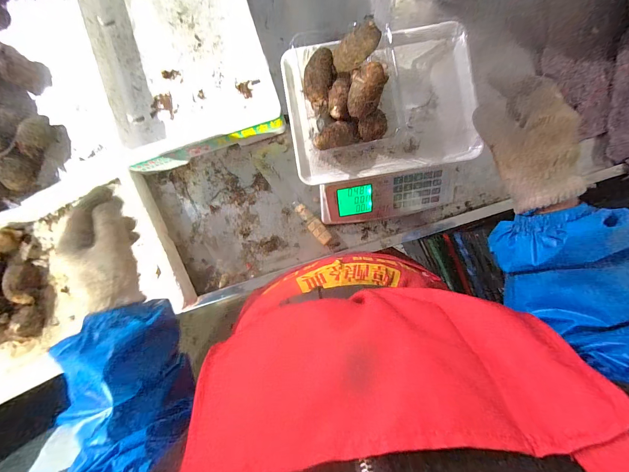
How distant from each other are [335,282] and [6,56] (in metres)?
0.667

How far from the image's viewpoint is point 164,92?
503mm

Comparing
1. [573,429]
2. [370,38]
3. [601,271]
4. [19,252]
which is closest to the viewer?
[573,429]

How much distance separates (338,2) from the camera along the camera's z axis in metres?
0.517

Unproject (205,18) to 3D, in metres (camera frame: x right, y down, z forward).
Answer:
(-0.193, -0.385, 0.497)

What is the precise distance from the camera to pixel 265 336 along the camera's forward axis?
25.0 cm

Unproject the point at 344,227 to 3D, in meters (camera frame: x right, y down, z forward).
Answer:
(0.055, -0.016, 0.519)

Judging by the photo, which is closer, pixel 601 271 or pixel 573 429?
pixel 573 429

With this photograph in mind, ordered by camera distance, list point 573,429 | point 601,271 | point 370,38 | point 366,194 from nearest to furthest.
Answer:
point 573,429
point 601,271
point 370,38
point 366,194

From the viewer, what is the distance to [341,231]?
51.9 centimetres

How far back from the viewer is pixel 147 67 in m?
0.503

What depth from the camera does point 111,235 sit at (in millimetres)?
322

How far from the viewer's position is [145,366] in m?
0.310

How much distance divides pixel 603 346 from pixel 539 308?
2.00 inches

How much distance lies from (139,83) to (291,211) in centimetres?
35.4

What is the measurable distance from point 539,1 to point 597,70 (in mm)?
149

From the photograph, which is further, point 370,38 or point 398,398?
point 370,38

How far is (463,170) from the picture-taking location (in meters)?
0.503

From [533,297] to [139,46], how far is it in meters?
0.703

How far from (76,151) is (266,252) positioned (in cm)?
40.7

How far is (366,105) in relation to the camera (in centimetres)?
37.1

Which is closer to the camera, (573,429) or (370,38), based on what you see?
(573,429)

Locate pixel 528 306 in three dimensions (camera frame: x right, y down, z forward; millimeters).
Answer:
(220, 72, 288)
